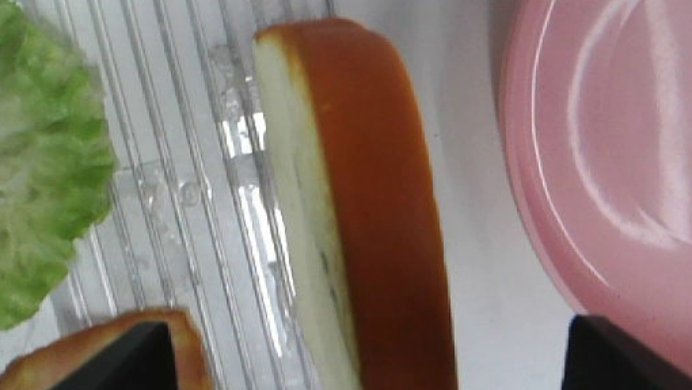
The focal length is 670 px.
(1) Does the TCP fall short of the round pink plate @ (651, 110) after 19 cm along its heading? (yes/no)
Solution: no
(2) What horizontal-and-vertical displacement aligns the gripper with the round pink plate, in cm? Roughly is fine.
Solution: 10 cm right, then 1 cm up
